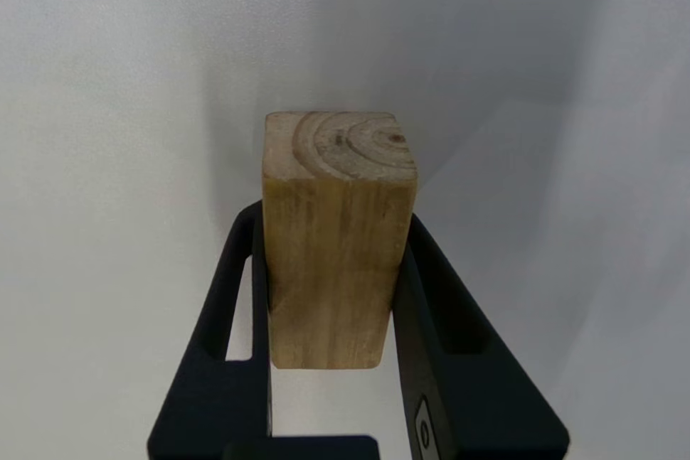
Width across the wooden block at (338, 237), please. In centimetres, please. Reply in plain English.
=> Around 2.9 cm across.
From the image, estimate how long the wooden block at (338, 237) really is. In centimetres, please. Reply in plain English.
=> close to 6.4 cm
